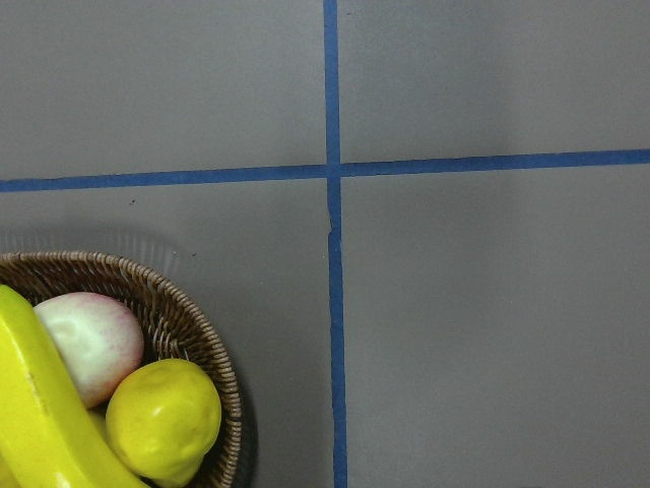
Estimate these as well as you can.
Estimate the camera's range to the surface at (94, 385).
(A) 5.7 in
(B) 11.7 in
B
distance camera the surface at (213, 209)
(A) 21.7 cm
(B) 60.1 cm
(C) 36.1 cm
C
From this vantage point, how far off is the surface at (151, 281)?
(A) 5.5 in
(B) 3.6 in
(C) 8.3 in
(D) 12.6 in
D
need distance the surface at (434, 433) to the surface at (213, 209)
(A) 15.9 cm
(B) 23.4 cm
B
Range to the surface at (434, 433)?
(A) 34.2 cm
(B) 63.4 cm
A
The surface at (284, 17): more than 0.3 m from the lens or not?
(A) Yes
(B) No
A
